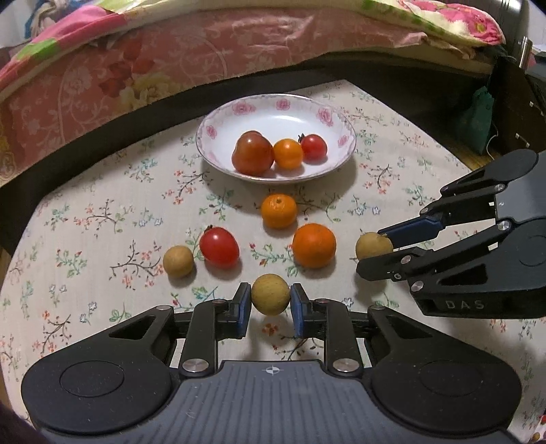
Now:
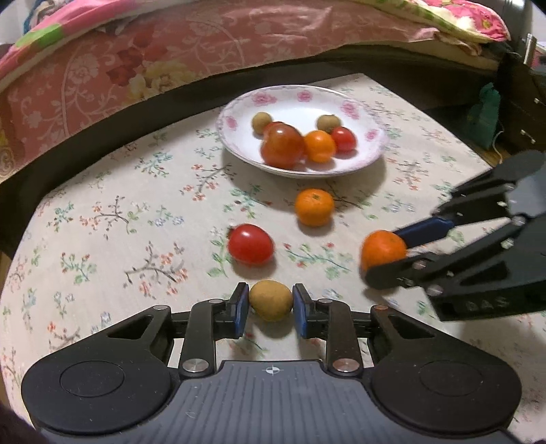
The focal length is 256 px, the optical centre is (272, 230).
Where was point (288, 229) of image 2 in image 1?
[255, 231]
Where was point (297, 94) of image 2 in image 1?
[276, 103]
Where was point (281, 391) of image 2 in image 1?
on the gripper
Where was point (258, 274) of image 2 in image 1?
[224, 271]
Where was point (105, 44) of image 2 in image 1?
[97, 57]
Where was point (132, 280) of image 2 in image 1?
[116, 273]
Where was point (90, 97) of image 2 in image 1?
[84, 107]
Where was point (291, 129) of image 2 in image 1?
[261, 138]
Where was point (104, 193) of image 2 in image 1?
[96, 196]
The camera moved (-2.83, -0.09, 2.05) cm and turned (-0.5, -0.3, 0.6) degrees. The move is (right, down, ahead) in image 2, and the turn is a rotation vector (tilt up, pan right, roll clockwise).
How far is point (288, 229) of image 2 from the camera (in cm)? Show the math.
Match in image 1: (255, 231)
Lens distortion: small
Corrected for the turn = (255, 231) rotated by (0.5, 0.3, -0.6) degrees = (256, 229)
Shift in x = 256 − 288 = -32 px
Pixels from centre = 256 − 272 = -16 px
Depth = (focal length × move right − pixels from centre × move ahead) / shift = (256 × (-2.83) − (-16) × 2.05) / (-32) = (-724.48 − (-32.8)) / (-32) = -691.68 / (-32) = 21.6 cm
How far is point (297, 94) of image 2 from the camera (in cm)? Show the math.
Match in image 1: (276, 103)
Lens distortion: too large to triangulate
Depth ≈ 30.8 cm
